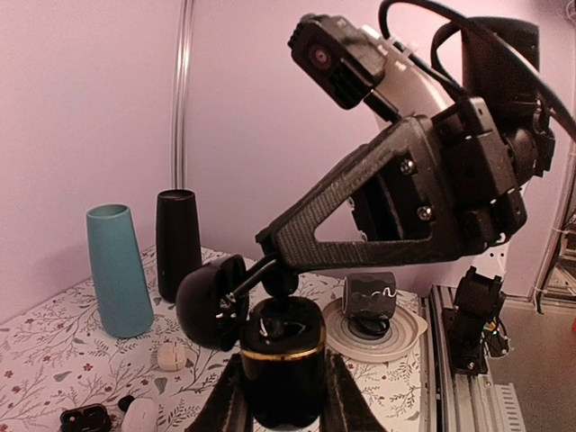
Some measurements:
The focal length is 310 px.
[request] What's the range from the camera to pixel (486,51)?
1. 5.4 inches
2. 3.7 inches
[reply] 1. 5.4 inches
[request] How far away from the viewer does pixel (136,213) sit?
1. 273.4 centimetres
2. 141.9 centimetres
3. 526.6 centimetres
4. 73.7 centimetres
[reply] 4. 73.7 centimetres
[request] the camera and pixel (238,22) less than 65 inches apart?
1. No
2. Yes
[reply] 2. Yes
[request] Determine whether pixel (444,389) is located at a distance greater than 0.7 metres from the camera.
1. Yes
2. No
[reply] 2. No
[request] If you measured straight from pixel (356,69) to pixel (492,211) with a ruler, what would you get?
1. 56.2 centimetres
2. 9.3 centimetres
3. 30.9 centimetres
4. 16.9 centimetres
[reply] 2. 9.3 centimetres
